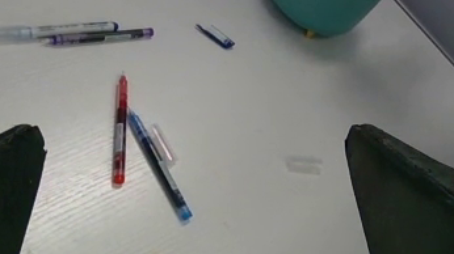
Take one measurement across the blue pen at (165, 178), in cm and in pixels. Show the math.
Actual size ≈ 11.8 cm
Edge pixels: (129, 110), (187, 220)
Size in pixels = √((187 − 129)² + (220 − 110)²) = 124 px
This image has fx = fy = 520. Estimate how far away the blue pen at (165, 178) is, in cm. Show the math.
Depth = focal length × actual size / size in pixels = 520 × 11.8 / 124 = 49.5 cm
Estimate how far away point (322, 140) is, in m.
0.580
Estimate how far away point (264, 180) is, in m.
0.515
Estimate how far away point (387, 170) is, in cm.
11.8
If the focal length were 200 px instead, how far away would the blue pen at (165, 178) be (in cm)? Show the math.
Depth = focal length × actual size / size in pixels = 200 × 11.8 / 124 = 19.0 cm
